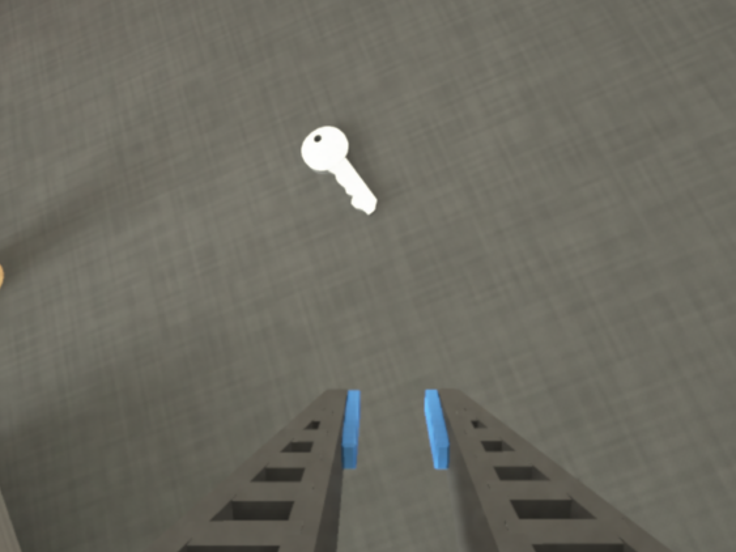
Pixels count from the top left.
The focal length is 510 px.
Tell me how far it is between pixel (422,340) and the key @ (337,165). 8cm
What's the depth to the key @ (337,165)? 21cm
Which object lies further away from the lens, pixel (445,216) or pixel (600,491)? pixel (445,216)
What distance separates pixel (89,192) from the camera? 24cm
Find the distance between pixel (565,136) and the camera. 19cm
